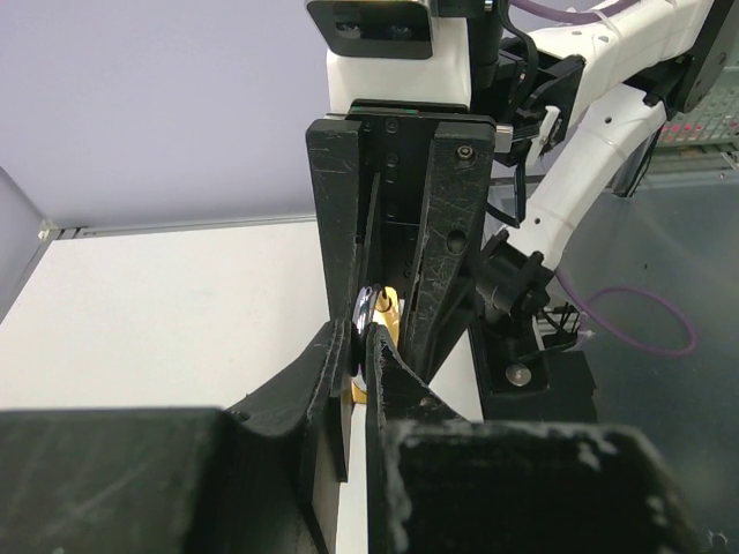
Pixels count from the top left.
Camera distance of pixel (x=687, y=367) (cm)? About 55.1 centimetres from the camera.
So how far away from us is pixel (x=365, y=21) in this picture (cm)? It's about 15.0 centimetres away.
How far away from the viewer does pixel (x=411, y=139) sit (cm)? I'd say 17.9 centimetres.
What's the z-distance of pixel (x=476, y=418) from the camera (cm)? 53.2 centimetres from the camera.
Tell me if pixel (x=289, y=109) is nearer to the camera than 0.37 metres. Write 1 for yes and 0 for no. 0
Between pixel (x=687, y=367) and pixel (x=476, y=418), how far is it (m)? 0.272 metres
